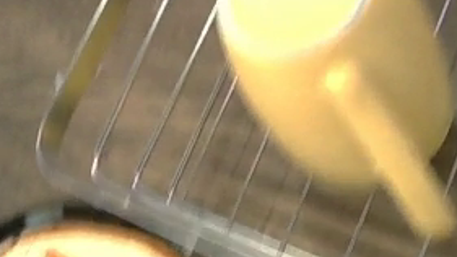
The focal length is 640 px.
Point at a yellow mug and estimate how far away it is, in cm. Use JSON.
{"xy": [335, 57], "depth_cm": 20.4}
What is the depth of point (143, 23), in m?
0.428
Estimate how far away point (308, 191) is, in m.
0.326
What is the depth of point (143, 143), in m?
0.390
